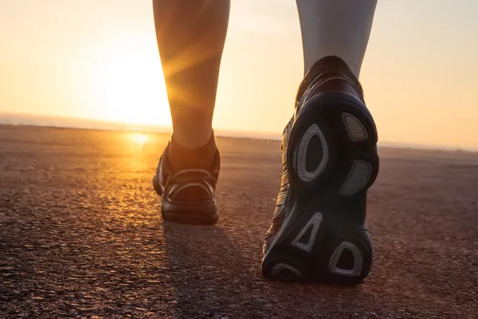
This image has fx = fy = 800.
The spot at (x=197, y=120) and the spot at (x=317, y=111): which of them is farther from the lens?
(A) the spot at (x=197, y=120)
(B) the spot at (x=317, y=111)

(A) the spot at (x=197, y=120)

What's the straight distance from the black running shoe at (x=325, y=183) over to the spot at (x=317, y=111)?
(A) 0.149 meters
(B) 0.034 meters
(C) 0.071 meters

(C) 0.071 meters

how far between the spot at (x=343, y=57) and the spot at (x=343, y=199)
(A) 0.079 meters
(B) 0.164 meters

(B) 0.164 meters

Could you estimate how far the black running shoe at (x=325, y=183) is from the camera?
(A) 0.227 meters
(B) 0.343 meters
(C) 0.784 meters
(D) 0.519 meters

(C) 0.784 meters

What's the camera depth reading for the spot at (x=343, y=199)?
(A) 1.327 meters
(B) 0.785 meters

(B) 0.785 meters

